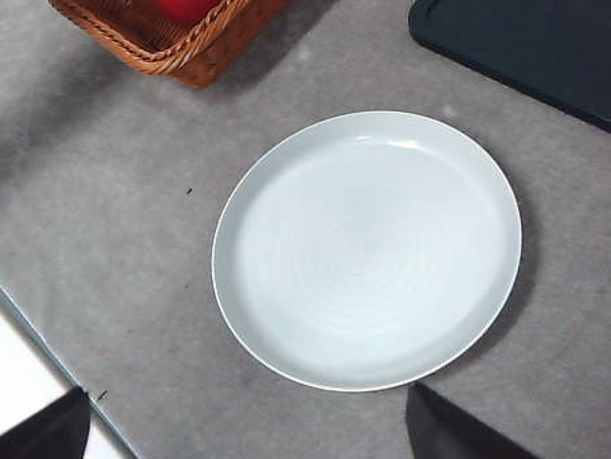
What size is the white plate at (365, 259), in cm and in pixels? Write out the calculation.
Real size ~ 18.5 cm
Opposite edges: (212, 251), (520, 251)
Size in the image = 520 - 212 = 308 px
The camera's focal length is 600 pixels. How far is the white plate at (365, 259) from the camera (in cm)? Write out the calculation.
Distance from the camera = focal length * real size / size in the image = 600 * 18.5 / 308 = 36.0 cm
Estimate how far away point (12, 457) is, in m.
0.092
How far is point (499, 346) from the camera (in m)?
0.326
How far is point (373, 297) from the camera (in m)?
0.359
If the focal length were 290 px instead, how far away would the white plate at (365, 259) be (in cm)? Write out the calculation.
Distance from the camera = focal length * real size / size in the image = 290 * 18.5 / 308 = 17.4 cm
